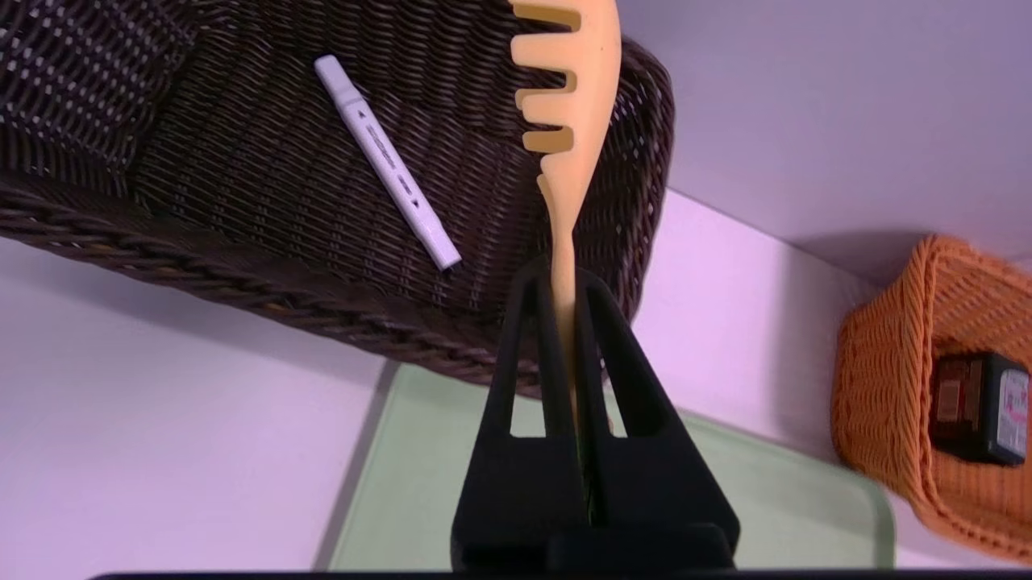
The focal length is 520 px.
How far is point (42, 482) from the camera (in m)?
0.247
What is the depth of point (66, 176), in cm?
23.7
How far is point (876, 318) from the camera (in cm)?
38.1
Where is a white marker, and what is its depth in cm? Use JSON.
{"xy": [387, 161], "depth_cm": 30.7}
